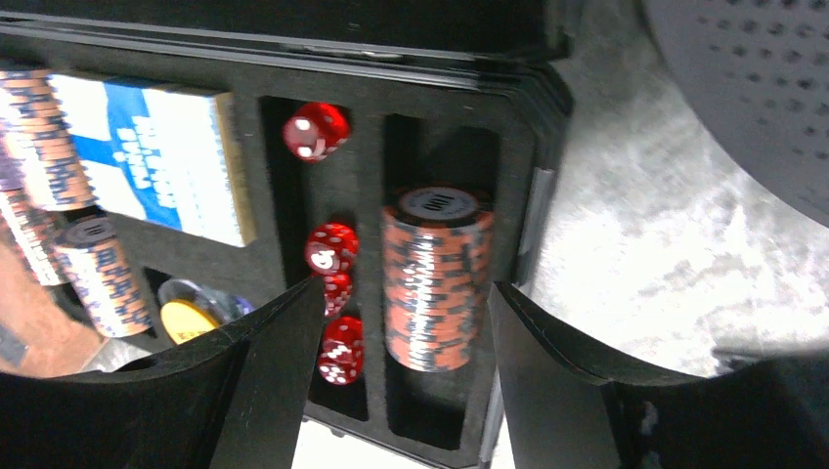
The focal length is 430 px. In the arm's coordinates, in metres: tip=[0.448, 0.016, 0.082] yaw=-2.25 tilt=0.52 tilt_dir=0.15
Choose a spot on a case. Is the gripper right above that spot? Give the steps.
Case: at (447, 87)
Going straight down, the gripper lands at: (406, 284)
Error right in the image ≈ 0.007 m
Error up in the image ≈ 0.065 m
Image right, in the arm's axes = (cos(yaw), sin(yaw)) = (cos(-2.25), sin(-2.25)) = (-0.628, -0.778)
Image up, in the arm's axes = (-sin(yaw), cos(yaw)) = (0.778, -0.628)
Move = error right × image right + error up × image up = 0.007 × (-0.628, -0.778) + 0.065 × (0.778, -0.628) = (0.046, -0.046) m
Target = tip + move = (0.448, 0.016) + (0.046, -0.046) = (0.494, -0.030) m
Length of the move = √(0.046² + (-0.046)²) = 0.065 m
Lined up (within 0.02 m)? 0.065 ≥ 0.02, so no
